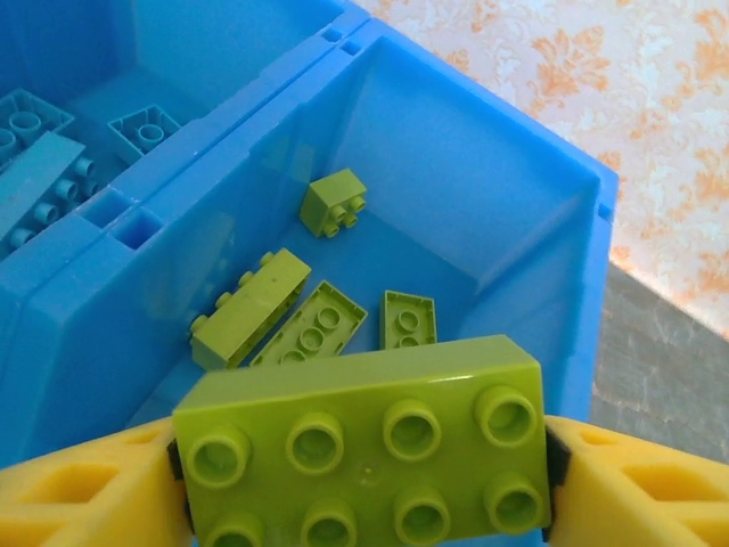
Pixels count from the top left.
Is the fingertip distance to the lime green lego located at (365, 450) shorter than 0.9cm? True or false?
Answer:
False
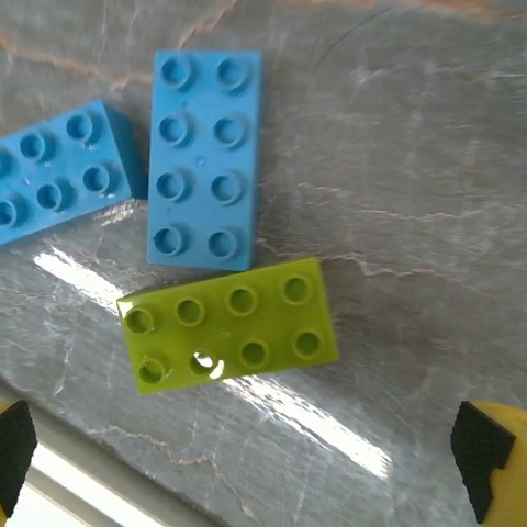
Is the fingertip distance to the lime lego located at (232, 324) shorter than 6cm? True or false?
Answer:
True
